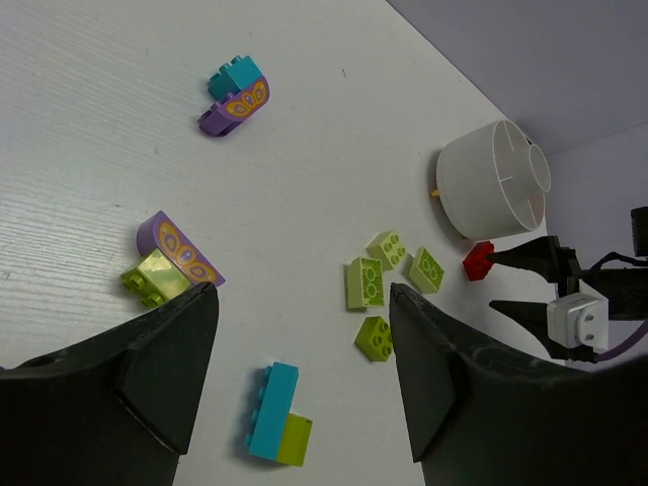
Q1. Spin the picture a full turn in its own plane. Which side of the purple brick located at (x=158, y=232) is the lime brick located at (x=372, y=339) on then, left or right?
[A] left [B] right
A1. B

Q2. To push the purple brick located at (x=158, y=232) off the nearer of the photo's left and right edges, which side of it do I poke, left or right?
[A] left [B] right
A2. B

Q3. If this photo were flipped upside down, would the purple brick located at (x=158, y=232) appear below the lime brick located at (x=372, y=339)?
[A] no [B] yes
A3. B

